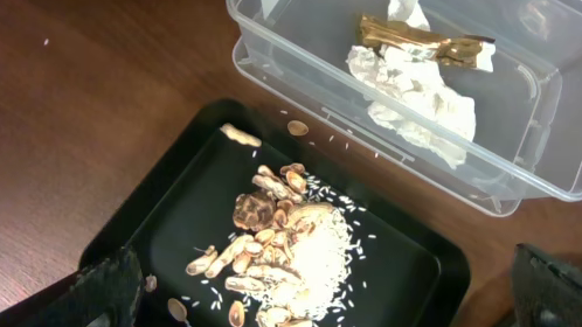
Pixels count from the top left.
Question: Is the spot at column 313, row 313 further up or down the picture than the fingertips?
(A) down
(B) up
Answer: (A) down

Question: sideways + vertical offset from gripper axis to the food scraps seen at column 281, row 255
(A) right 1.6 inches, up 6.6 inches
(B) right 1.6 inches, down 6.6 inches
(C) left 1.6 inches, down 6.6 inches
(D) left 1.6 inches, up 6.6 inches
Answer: (C) left 1.6 inches, down 6.6 inches

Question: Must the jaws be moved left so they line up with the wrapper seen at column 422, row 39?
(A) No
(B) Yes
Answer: (A) No

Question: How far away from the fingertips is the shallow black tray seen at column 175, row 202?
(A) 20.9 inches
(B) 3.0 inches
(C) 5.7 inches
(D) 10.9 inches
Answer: (D) 10.9 inches

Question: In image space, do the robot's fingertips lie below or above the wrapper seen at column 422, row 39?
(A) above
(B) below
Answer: (B) below

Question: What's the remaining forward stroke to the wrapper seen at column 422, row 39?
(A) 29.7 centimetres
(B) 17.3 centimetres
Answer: (A) 29.7 centimetres

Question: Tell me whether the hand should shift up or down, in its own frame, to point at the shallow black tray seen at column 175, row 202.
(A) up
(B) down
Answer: (B) down

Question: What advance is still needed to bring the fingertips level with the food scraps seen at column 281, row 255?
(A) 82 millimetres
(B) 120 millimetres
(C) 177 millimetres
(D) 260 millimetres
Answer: (C) 177 millimetres

